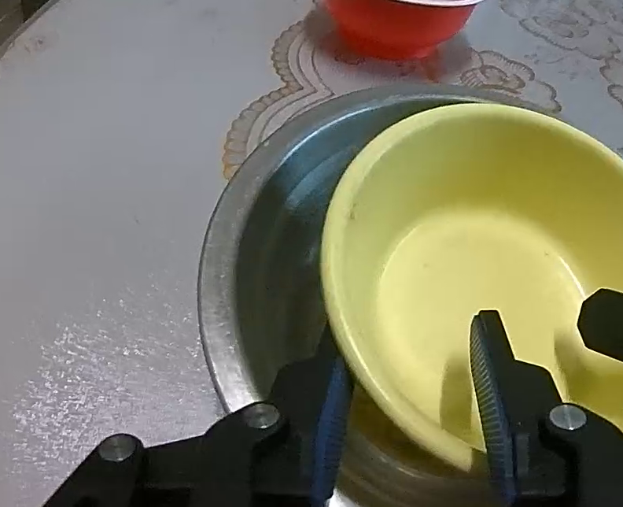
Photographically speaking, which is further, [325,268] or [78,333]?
[78,333]

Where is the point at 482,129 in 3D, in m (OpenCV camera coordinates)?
(0.055, -0.040, 0.146)

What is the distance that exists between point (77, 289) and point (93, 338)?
23 mm

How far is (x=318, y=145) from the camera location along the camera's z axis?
16.1 centimetres

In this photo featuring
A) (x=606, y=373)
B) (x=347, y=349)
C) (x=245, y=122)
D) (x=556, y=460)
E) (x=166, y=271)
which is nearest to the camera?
(x=556, y=460)

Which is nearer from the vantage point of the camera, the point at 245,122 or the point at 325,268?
the point at 325,268

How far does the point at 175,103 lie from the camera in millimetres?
245

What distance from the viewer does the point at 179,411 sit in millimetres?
159

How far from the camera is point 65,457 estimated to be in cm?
14.4

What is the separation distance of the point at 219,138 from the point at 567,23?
1.080ft

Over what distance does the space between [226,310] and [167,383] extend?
0.06 meters

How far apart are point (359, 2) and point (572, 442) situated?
0.793ft

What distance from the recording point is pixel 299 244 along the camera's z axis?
16.1 cm

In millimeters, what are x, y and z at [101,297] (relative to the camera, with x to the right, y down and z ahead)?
(-84, 19, 180)

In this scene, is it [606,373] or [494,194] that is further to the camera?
[494,194]

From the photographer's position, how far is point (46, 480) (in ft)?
0.45

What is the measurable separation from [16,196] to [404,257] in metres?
0.18

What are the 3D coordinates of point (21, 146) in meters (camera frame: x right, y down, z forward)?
(-0.159, -0.050, 0.222)

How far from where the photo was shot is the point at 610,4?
1.313 ft

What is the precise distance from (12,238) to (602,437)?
8.89 inches

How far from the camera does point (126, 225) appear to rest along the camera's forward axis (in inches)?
7.88

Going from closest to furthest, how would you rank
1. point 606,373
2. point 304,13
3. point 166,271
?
point 606,373, point 166,271, point 304,13

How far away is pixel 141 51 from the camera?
27.2cm
